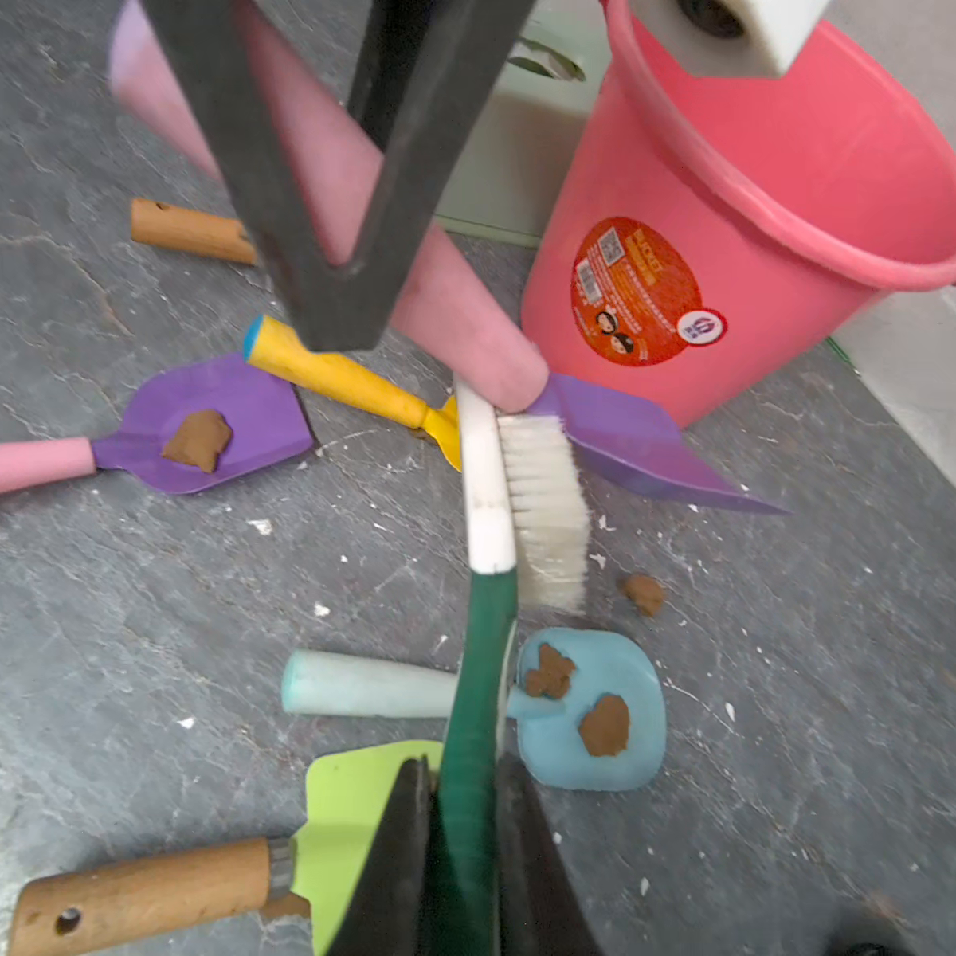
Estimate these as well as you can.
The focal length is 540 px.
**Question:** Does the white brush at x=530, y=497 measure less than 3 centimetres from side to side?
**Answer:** Yep.

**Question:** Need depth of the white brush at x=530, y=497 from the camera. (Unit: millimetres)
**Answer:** 119 millimetres.

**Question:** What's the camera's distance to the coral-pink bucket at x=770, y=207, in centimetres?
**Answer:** 20.2 centimetres.

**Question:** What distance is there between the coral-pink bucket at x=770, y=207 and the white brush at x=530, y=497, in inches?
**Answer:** 6.5 inches.

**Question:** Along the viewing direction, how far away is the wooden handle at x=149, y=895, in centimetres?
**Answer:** 18.7 centimetres.

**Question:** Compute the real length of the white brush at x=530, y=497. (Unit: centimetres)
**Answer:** 4.4 centimetres.

